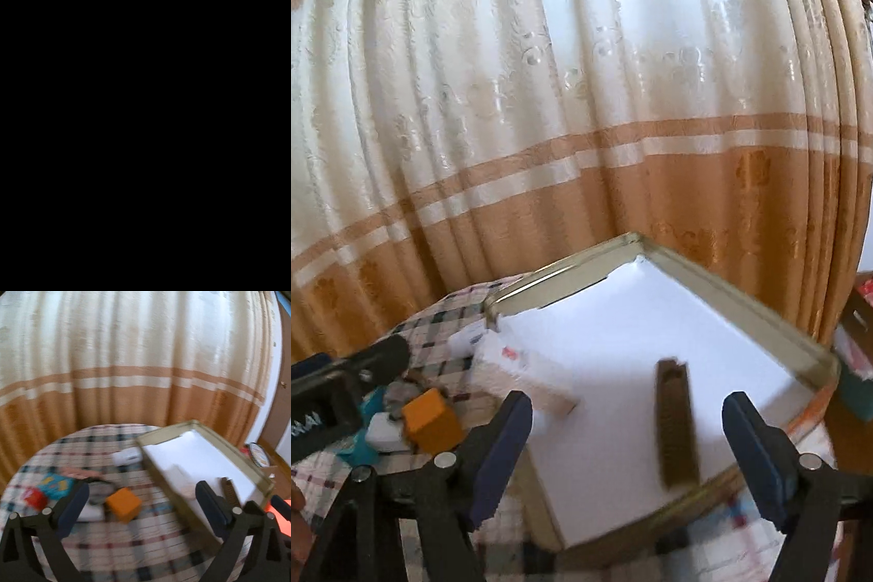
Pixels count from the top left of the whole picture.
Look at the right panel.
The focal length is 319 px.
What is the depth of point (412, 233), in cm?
45.5
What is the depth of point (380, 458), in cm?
21.4
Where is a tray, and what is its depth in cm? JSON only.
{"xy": [752, 328], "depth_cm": 24.1}
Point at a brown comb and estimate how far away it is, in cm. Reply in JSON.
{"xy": [677, 424], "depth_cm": 19.1}
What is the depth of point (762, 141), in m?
0.516
